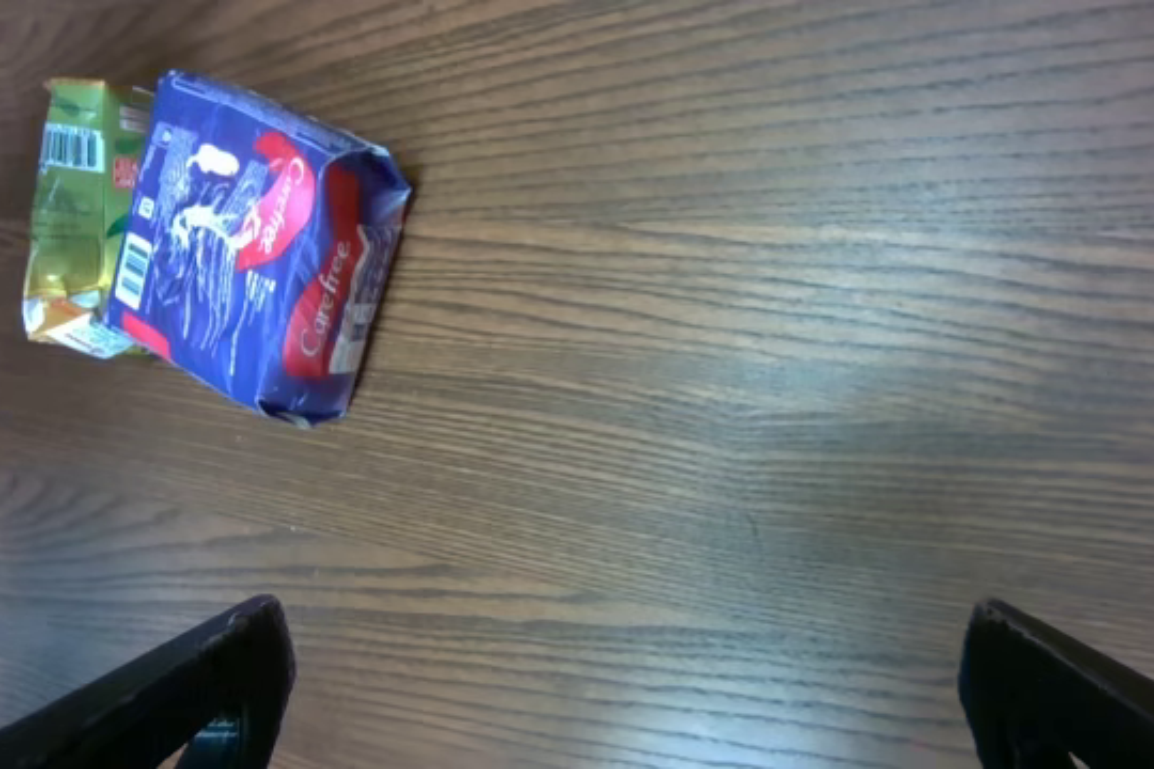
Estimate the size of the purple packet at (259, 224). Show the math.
True size ≈ 12.4 cm
Edges: (210, 385), (293, 114)
Size in the image = √((293 - 210)² + (385 - 114)²) = 283 px
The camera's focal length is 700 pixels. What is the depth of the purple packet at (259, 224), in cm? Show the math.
Distance from the camera = focal length · true size / size in the image = 700 · 12.4 / 283 = 30.7 cm
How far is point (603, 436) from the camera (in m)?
0.30
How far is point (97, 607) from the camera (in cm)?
41.7
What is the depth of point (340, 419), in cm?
35.2
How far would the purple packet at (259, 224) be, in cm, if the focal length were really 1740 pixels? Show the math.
Distance from the camera = focal length · true size / size in the image = 1740 · 12.4 / 283 = 76.2 cm
